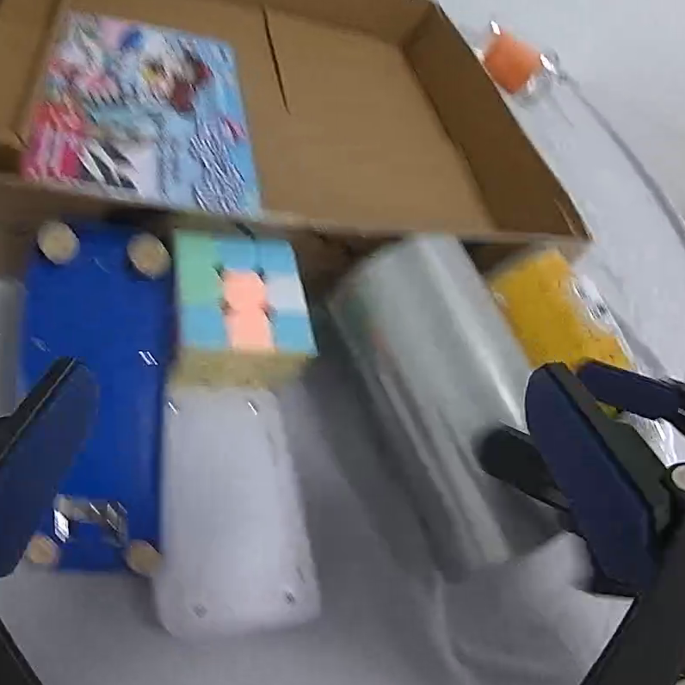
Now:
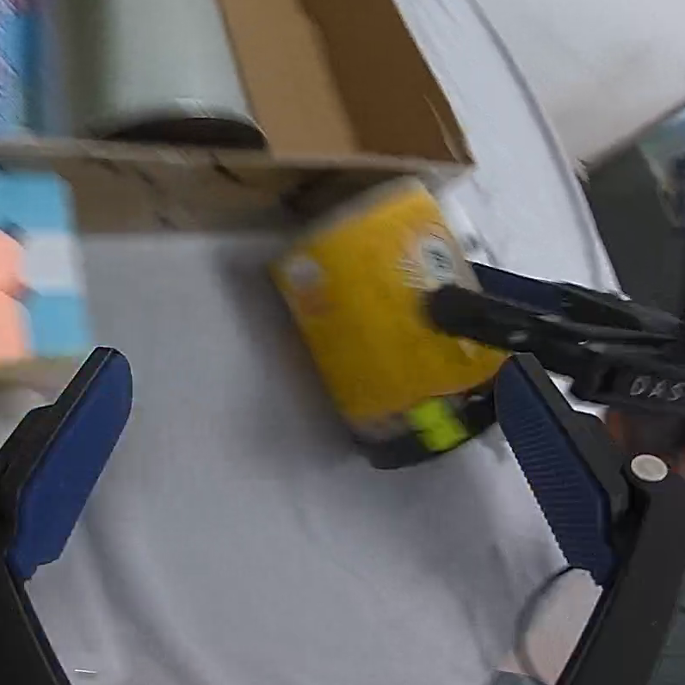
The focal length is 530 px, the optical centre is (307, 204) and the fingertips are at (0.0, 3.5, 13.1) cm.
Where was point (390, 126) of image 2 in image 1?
[521, 215]
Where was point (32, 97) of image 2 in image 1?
[262, 193]
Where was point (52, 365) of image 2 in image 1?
[288, 358]
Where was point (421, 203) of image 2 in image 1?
[557, 262]
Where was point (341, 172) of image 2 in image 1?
[485, 244]
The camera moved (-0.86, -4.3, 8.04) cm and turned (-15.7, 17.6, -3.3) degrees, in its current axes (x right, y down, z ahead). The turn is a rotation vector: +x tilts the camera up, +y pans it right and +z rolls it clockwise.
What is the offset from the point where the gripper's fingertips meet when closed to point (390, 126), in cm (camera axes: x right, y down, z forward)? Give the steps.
Match in image 1: (521, 215)
Lens distortion: too large to triangulate
Estimated depth ≈ 31.7 cm
Right of the camera = (x - centre x) · depth / focal length = (390 - 307) · 31.7 / 530 = 5.0 cm
Down from the camera = (y - centre y) · depth / focal length = (126 - 204) · 31.7 / 530 = -4.7 cm
Offset = (right, down, depth) - fingertips = (5.0, -4.7, 31.7) - (0.0, 3.5, 13.1) = (5.0, -8.2, 18.6) cm
Between the fingers? no
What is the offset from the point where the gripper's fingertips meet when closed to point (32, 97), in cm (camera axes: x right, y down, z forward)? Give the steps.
Match in image 1: (262, 193)
Lens distortion: too large to triangulate
Estimated depth ≈ 15.5 cm
Right of the camera ≈ -9.1 cm
Down from the camera ≈ -3.5 cm
Offset = (right, down, depth) - fingertips = (-9.1, -3.5, 15.5) - (0.0, 3.5, 13.1) = (-9.1, -7.0, 2.4) cm
Between the fingers? no
